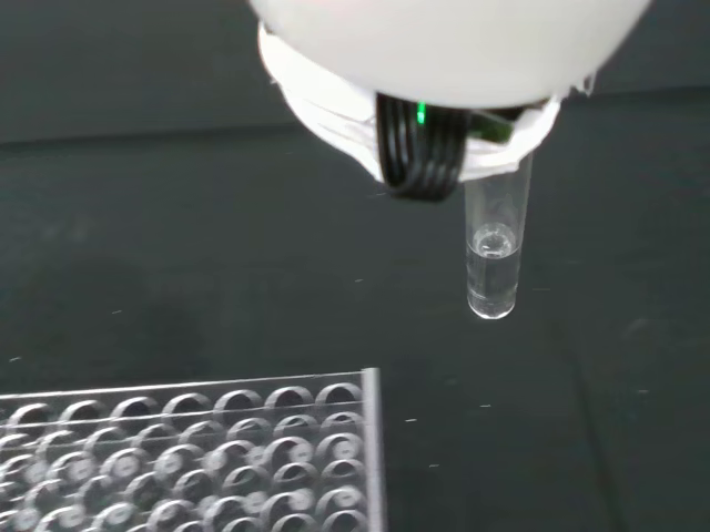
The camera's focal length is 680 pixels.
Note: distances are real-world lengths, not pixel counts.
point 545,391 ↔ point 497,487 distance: 64 mm
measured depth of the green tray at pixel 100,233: no green tray visible
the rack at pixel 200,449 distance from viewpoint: 376 mm
